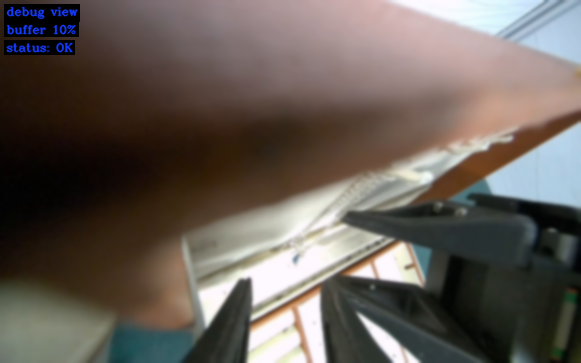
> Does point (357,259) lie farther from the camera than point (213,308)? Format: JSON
{"result": true}
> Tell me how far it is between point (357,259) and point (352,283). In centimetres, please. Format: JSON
{"result_cm": 8.2}
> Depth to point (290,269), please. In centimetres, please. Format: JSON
{"result_cm": 16.8}
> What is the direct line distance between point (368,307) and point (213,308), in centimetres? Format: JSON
{"result_cm": 10.1}
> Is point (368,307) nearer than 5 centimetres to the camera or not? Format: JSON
{"result": false}
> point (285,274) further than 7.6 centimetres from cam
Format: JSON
{"result": true}
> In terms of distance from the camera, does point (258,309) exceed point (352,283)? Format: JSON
{"result": true}
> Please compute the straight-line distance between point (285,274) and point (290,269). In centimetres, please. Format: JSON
{"result_cm": 0.6}
